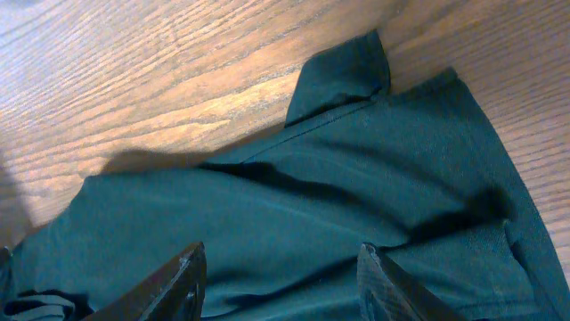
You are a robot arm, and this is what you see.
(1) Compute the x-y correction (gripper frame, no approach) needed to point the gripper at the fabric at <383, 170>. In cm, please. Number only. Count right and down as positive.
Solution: [7.1, 2.2]
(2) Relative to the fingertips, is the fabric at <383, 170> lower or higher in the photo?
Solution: higher
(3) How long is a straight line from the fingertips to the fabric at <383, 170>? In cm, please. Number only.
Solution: 13.5
